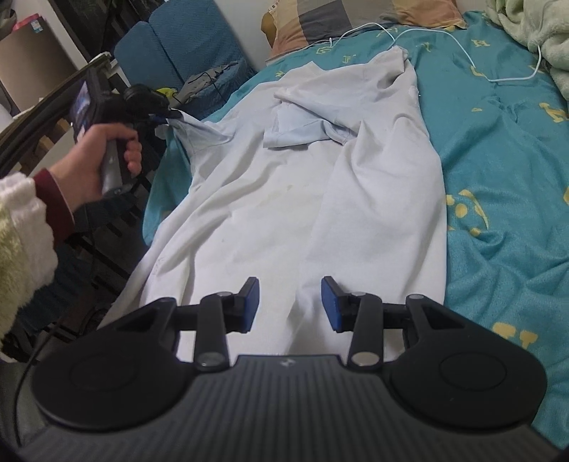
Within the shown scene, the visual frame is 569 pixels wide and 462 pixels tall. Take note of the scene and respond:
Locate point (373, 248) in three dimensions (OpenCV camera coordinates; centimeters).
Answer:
(5.7, 1.9, 17.1)

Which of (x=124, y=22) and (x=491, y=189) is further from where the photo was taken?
(x=124, y=22)

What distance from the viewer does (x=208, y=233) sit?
11.85 inches

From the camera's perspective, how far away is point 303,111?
0.39 meters

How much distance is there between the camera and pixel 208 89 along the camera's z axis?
906 mm

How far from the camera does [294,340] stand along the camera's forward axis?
164 mm

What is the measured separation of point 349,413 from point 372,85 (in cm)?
40.9

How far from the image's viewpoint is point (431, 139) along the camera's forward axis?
0.853 ft

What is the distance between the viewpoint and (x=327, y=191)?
0.20 meters

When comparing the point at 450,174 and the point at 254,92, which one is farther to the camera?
the point at 254,92

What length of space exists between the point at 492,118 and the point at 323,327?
0.32 metres

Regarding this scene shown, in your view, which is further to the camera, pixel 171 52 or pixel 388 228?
pixel 171 52

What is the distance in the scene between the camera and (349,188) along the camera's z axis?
195 millimetres

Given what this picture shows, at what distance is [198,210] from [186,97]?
831mm

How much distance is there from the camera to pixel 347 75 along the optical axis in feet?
1.25

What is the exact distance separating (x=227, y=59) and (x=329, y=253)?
4.315ft

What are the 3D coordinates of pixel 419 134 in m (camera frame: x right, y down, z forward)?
(0.134, -0.089, 0.239)

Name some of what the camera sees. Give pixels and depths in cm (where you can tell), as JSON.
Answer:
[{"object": "white cable", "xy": [461, 47]}, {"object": "bed", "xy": [498, 160], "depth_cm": 21.0}, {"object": "fluffy sleeve", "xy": [21, 256]}, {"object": "white shirt", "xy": [320, 185]}]
